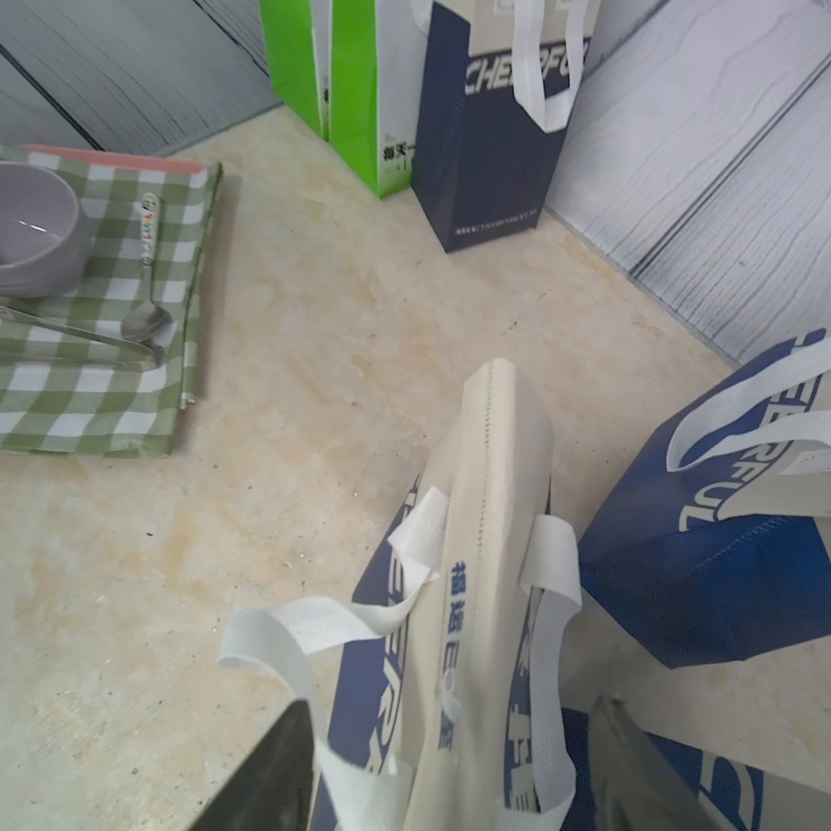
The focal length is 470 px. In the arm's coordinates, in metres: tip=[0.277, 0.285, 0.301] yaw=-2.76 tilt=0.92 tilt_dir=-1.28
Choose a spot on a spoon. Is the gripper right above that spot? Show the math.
Spoon: pixel (143, 321)
Spot straight below the gripper: (436, 700)
Offset right in the image ≈ -0.249 m
Offset up in the image ≈ 0.270 m
Image right, in the arm's axes = (cos(yaw), sin(yaw)) = (cos(-2.76), sin(-2.76)) = (-0.928, -0.372)
Image up, in the arm's axes = (-sin(yaw), cos(yaw)) = (0.372, -0.928)
Move = offset right × image right + offset up × image up = -0.249 × (-0.928, -0.372) + 0.270 × (0.372, -0.928) = (0.332, -0.158) m
Goal = tip + move = (0.277, 0.285) + (0.332, -0.158) = (0.609, 0.127) m
Length of the move = √(0.332² + (-0.158)²) = 0.368 m
Lined up (within 0.02 m)? 0.368 ≥ 0.02, so no
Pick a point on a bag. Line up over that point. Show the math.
Bag: pixel (503, 67)
Spot straight below the gripper: (436, 700)
Offset right in the image ≈ 0.045 m
Offset up in the image ≈ 0.415 m
Image right, in the arm's axes = (cos(yaw), sin(yaw)) = (cos(-2.76), sin(-2.76)) = (-0.928, -0.372)
Image up, in the arm's axes = (-sin(yaw), cos(yaw)) = (0.372, -0.928)
Move = offset right × image right + offset up × image up = 0.045 × (-0.928, -0.372) + 0.415 × (0.372, -0.928) = (0.113, -0.402) m
Goal = tip + move = (0.277, 0.285) + (0.113, -0.402) = (0.390, -0.117) m
Length of the move = √(0.113² + (-0.402)²) = 0.418 m
Lined up before moving (within 0.02 m)? 0.418 ≥ 0.02, so no
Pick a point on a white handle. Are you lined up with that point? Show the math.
White handle: pixel (550, 111)
Spot straight below the gripper: (436, 700)
Offset right in the image ≈ 0.093 m
Offset up in the image ≈ 0.422 m
Image right, in the arm's axes = (cos(yaw), sin(yaw)) = (cos(-2.76), sin(-2.76)) = (-0.928, -0.372)
Image up, in the arm's axes = (-sin(yaw), cos(yaw)) = (0.372, -0.928)
Move = offset right × image right + offset up × image up = 0.093 × (-0.928, -0.372) + 0.422 × (0.372, -0.928) = (0.071, -0.426) m
Goal = tip + move = (0.277, 0.285) + (0.071, -0.426) = (0.348, -0.141) m
Length of the move = √(0.071² + (-0.426)²) = 0.432 m
Lined up (within 0.02 m)? 0.432 ≥ 0.02, so no
